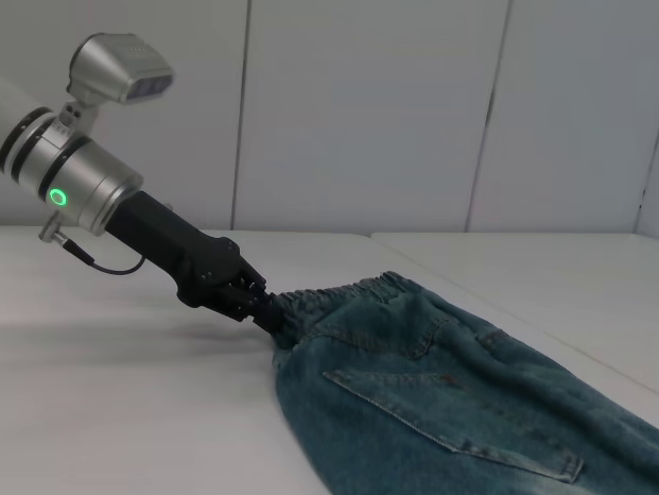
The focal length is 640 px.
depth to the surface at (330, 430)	37.8cm
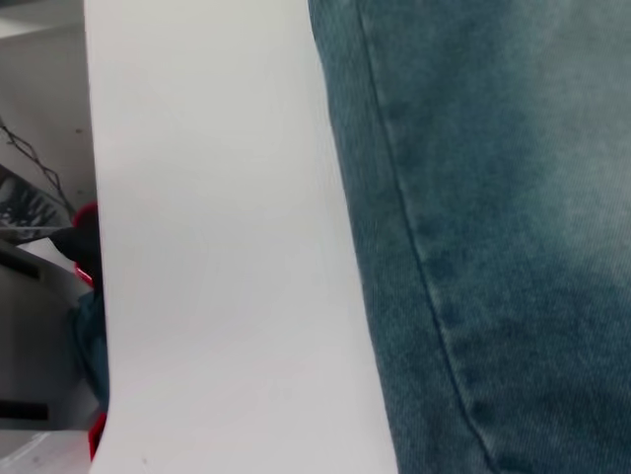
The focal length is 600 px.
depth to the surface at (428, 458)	20.2cm
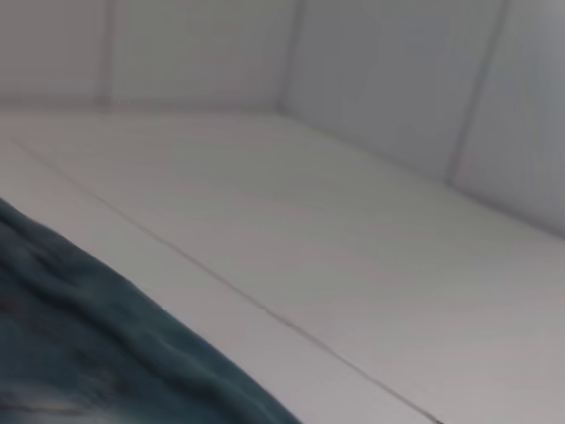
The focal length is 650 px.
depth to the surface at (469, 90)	96.3cm
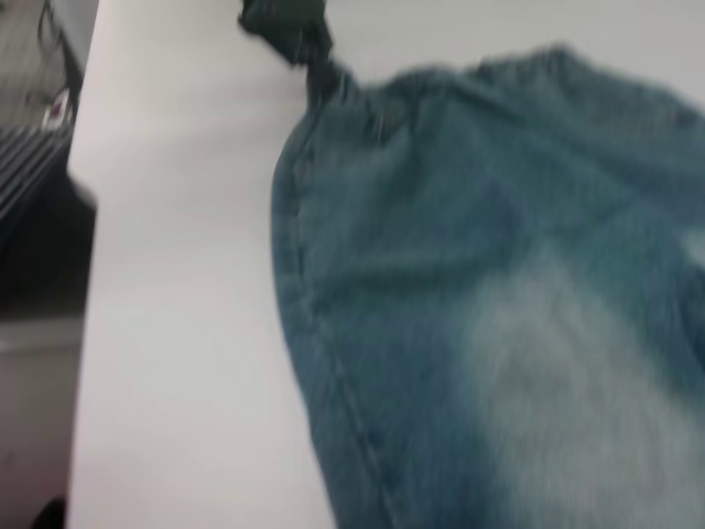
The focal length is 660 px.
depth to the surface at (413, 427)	29.9cm
